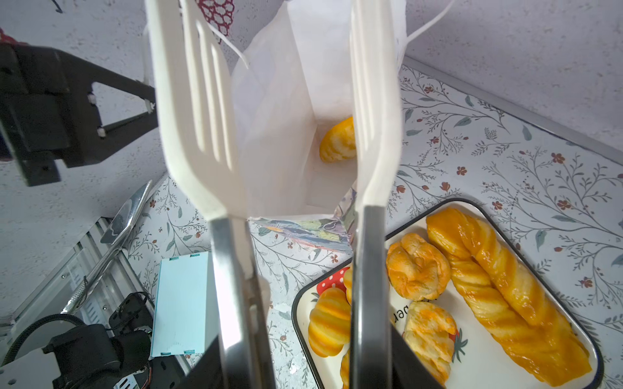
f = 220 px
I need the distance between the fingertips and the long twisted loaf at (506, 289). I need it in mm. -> about 350 millimetres
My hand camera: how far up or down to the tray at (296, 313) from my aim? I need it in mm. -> down: 251 millimetres
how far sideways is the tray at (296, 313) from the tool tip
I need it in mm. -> left: 19 millimetres
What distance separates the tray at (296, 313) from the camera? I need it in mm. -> about 365 millimetres
